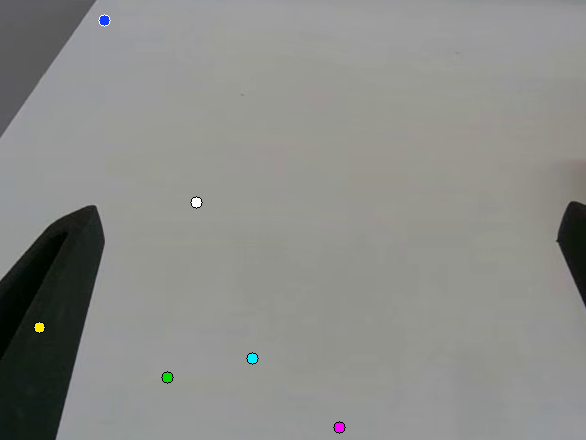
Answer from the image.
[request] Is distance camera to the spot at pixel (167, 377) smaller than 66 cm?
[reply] Yes.
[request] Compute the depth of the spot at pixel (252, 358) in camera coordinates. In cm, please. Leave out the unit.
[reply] 32.5
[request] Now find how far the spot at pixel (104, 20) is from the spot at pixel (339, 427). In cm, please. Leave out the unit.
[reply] 48.2
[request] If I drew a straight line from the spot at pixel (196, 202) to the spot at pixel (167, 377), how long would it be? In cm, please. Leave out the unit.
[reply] 13.9
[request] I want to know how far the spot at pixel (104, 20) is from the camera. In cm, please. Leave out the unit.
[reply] 61.1
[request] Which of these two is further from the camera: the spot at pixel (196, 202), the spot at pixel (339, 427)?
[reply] spot at pixel (196, 202)
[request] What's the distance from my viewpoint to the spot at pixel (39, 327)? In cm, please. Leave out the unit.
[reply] 8.6
